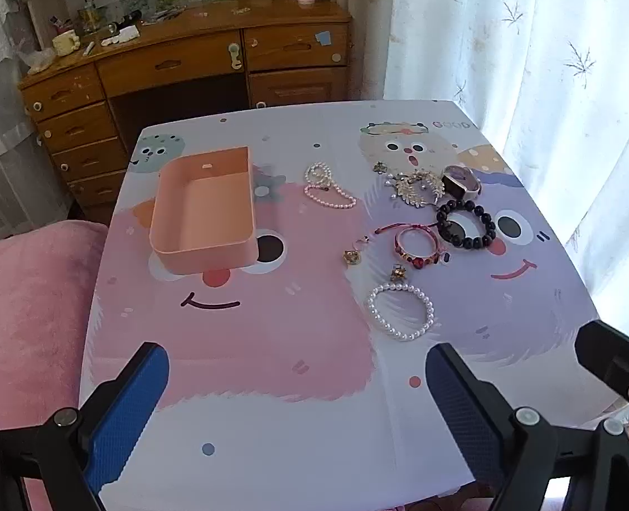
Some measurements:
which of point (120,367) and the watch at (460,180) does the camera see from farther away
watch at (460,180)
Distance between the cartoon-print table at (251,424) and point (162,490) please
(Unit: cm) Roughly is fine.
12
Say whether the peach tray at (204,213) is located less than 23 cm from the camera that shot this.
no
